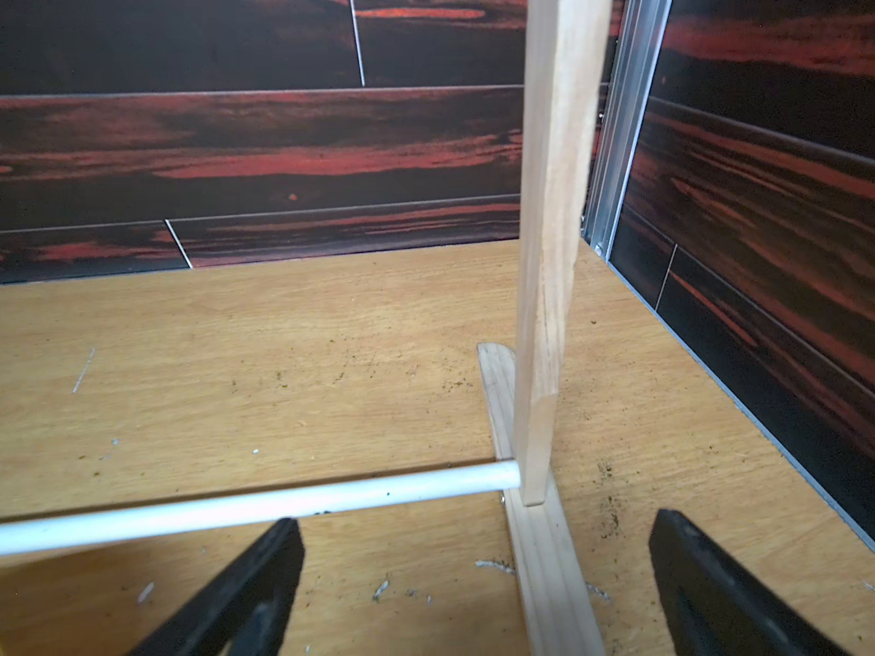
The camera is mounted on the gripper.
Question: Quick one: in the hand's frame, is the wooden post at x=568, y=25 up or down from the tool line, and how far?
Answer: Approximately 10.7 centimetres up.

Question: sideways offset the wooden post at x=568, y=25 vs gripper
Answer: My estimate is 2.1 centimetres right.

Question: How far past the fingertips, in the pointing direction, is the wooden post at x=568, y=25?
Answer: Estimated 3.9 centimetres.

